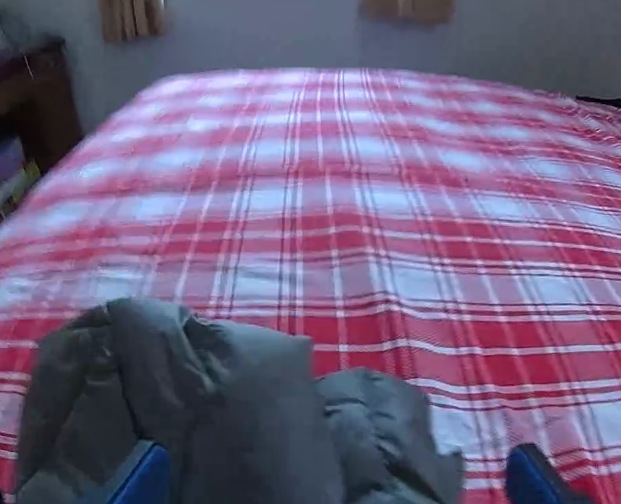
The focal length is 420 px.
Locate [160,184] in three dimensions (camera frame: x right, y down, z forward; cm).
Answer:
(-23.5, -11.2, 63.4)

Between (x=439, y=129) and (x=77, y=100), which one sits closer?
(x=439, y=129)

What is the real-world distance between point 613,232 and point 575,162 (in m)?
0.262

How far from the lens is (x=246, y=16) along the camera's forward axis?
5.938ft

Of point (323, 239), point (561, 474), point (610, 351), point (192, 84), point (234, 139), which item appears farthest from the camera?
point (192, 84)

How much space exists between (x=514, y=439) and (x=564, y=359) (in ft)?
0.361

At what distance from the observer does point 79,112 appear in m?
2.064

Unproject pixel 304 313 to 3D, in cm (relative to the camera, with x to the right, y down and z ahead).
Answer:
(-0.6, 5.8, 39.5)

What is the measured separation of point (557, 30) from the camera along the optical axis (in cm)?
161.9

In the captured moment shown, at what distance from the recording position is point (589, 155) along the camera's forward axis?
0.752m

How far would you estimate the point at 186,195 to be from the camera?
599 mm

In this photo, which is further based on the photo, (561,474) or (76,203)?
(76,203)

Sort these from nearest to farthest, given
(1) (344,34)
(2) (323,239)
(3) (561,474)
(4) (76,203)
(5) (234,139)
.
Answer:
(3) (561,474) < (2) (323,239) < (4) (76,203) < (5) (234,139) < (1) (344,34)

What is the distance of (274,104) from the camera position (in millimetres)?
928

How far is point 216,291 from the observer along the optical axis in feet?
1.400

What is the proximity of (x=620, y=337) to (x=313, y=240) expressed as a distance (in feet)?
1.188

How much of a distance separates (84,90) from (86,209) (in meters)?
1.865

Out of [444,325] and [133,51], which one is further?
[133,51]

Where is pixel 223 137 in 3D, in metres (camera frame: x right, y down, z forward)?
(-0.167, -0.224, 0.781)

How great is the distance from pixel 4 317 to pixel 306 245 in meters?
0.380

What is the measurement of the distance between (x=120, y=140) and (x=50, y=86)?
4.798 ft

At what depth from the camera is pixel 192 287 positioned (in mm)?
435

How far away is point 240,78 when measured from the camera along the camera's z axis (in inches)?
45.81
